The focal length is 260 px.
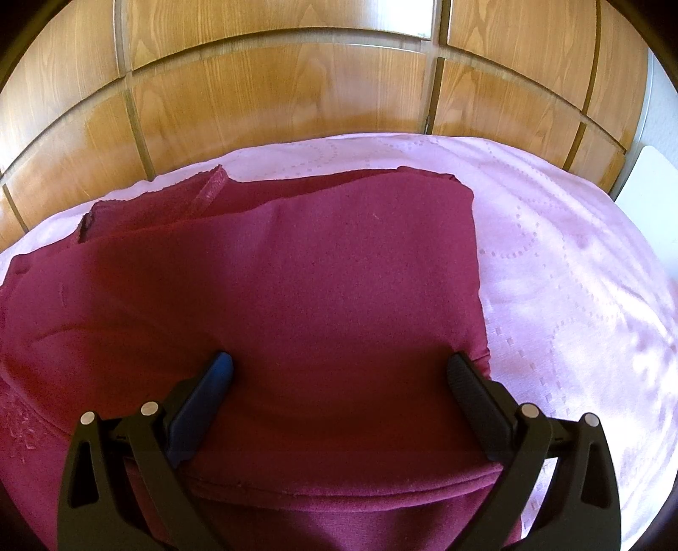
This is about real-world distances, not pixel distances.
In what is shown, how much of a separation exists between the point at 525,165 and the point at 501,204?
16.4cm

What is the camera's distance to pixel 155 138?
10.19 inches

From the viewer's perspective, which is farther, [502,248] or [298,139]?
[298,139]

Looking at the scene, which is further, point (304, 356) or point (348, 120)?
point (348, 120)

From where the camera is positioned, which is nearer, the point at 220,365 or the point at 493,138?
the point at 220,365

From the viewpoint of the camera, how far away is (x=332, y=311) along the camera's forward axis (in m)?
0.113

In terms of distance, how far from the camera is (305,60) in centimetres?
22.6

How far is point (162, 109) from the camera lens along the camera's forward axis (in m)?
0.229

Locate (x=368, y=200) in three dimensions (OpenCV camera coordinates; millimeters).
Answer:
(16, -43, 132)

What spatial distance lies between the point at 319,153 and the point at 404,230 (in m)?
0.163

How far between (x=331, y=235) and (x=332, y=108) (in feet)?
0.837

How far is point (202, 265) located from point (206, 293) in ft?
0.047

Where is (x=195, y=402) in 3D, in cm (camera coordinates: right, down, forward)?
(-4.8, 4.1, 7.3)

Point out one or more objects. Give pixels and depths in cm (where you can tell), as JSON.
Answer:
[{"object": "dark red garment", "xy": [297, 276], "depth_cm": 11.8}, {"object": "pink bedspread", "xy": [572, 263]}]

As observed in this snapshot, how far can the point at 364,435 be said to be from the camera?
0.089 m

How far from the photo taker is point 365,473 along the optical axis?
72mm

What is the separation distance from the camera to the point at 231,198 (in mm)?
163

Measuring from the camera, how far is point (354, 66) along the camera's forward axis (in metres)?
0.238
